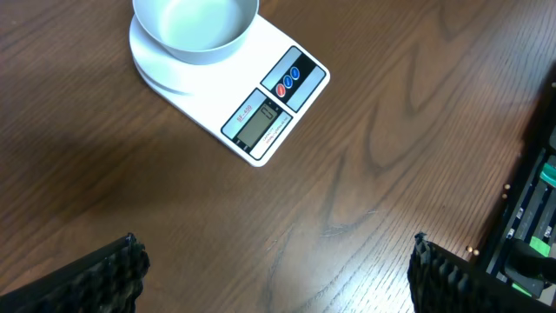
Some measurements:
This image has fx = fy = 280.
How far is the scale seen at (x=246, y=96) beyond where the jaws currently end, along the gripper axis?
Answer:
250 mm.
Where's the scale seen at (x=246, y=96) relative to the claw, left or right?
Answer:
Left.
